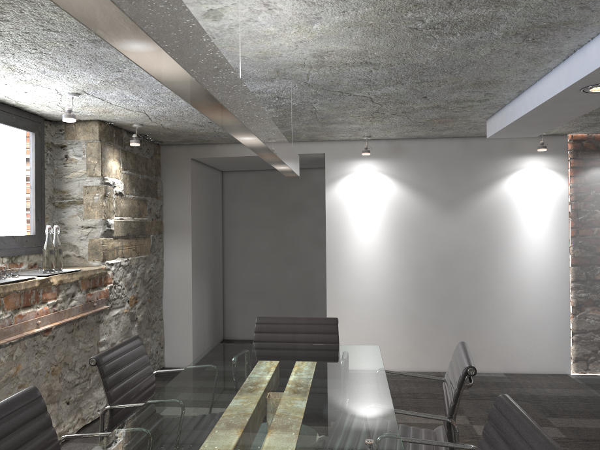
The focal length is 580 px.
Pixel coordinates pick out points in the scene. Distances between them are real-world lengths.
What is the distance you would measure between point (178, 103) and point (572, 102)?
2.32 meters

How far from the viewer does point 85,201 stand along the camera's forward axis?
4242 millimetres

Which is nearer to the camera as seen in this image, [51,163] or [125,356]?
[125,356]

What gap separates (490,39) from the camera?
2.50 metres

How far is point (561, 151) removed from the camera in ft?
17.2

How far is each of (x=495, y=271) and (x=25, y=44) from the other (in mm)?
4275

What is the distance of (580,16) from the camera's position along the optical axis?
224 cm

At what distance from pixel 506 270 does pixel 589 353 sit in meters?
0.94

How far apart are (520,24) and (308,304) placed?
488 centimetres

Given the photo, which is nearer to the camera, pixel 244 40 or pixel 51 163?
pixel 244 40

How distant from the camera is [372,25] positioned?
90.5 inches

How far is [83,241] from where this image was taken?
4.24 meters

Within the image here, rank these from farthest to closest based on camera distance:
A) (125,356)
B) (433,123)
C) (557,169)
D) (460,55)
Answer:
(557,169), (433,123), (460,55), (125,356)

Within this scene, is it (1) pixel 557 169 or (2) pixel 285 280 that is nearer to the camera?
(1) pixel 557 169

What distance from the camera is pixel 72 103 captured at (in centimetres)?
339

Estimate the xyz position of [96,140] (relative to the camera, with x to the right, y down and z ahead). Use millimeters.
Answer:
(-1497, -623, 4215)

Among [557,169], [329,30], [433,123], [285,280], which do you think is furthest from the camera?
[285,280]

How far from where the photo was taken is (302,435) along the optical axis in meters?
1.80

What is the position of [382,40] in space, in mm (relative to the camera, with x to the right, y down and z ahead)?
(355, -792, 2484)

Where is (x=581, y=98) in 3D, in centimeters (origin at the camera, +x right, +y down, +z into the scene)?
(149, -67, 309)

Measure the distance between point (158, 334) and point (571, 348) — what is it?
12.3ft

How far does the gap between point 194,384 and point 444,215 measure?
352 cm

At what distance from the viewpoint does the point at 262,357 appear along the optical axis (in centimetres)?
286
